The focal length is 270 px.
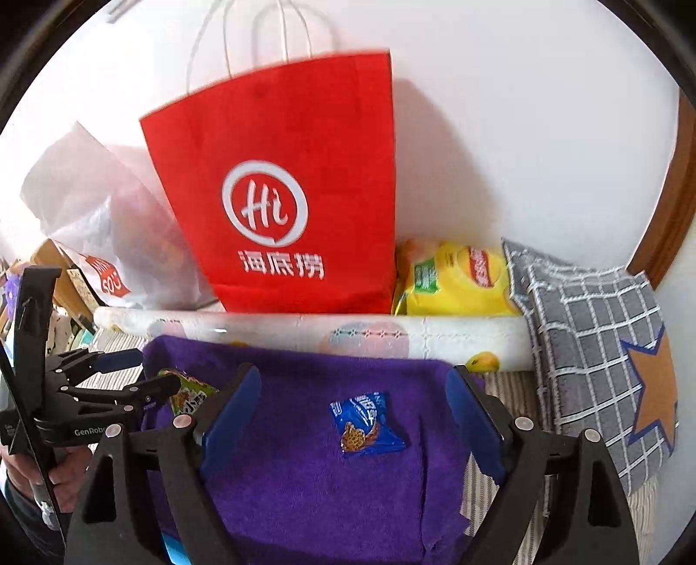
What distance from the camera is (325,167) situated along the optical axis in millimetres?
176

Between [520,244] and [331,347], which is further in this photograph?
[520,244]

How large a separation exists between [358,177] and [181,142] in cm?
15.8

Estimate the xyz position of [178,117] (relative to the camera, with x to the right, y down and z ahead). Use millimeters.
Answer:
(-144, -147, 148)

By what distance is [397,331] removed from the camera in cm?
24.5

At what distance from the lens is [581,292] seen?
23.4 centimetres

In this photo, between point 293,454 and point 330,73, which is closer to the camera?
point 330,73

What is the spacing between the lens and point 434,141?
9.61 inches

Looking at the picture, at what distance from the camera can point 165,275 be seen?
0.282 m

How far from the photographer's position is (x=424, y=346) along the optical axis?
238 millimetres

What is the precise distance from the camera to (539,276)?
0.215 metres

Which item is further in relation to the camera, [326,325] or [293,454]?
[326,325]

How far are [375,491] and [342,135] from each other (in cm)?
26.9

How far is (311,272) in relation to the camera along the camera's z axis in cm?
25.6

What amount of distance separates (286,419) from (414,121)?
32.3 centimetres

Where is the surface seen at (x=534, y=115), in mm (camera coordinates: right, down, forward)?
(196, -196, 190)

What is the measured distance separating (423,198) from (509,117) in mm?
146

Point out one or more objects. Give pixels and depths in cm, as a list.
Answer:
- green packet (187,391): 20.9 cm
- small blue snack packet (368,424): 21.0 cm
- yellow package (457,278): 28.7 cm
- patterned roll (348,334): 24.7 cm
- red paper bag (278,195): 20.0 cm
